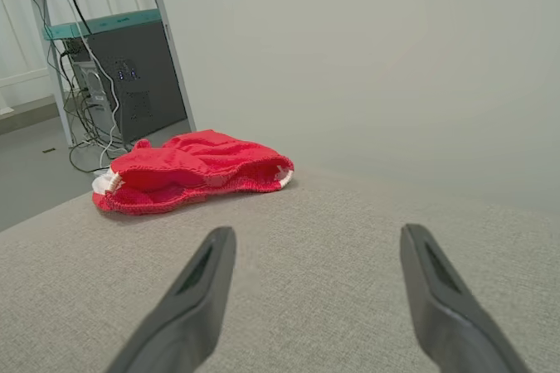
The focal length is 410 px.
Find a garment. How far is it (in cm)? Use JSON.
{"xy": [207, 163], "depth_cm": 45.2}
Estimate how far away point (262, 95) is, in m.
0.89
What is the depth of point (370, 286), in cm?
28.2
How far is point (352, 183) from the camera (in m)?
0.45
